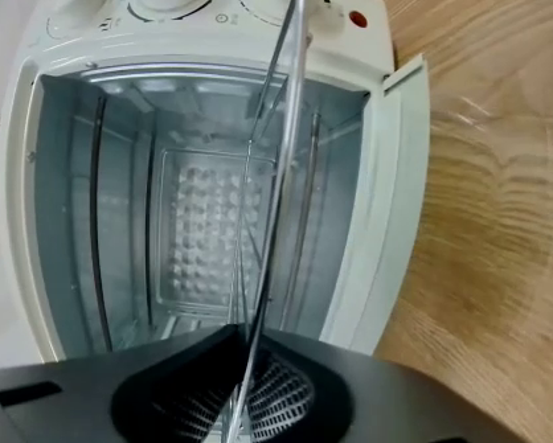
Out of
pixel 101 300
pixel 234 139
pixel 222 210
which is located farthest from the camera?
pixel 222 210

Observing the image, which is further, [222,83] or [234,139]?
[234,139]

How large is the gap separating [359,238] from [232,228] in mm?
245

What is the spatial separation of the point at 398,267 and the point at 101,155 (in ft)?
0.783

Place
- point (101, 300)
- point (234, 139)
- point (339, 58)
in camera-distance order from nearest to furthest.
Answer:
1. point (339, 58)
2. point (101, 300)
3. point (234, 139)

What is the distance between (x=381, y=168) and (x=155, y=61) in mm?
138

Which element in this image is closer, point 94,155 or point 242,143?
point 94,155

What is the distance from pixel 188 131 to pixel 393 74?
20.6 centimetres

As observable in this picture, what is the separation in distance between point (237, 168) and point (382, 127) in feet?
0.797

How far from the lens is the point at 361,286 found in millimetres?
116

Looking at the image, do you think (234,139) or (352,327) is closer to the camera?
(352,327)

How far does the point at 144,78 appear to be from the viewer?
9.3 centimetres

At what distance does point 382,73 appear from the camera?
3.71 inches

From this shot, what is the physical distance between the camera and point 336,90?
0.359 ft

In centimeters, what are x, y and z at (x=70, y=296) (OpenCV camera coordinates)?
(-16.1, 6.1, 10.2)

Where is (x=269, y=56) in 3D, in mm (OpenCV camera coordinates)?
(-1, -89, 91)

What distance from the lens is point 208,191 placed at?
12.19 inches

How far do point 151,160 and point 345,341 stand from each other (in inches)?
11.84

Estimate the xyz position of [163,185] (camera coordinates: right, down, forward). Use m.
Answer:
(-0.179, -0.059, 0.285)

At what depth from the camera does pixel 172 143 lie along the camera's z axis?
0.826 ft

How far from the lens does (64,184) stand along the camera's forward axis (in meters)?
0.093

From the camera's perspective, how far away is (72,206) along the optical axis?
0.103 metres

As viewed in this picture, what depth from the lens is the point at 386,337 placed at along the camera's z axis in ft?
0.386
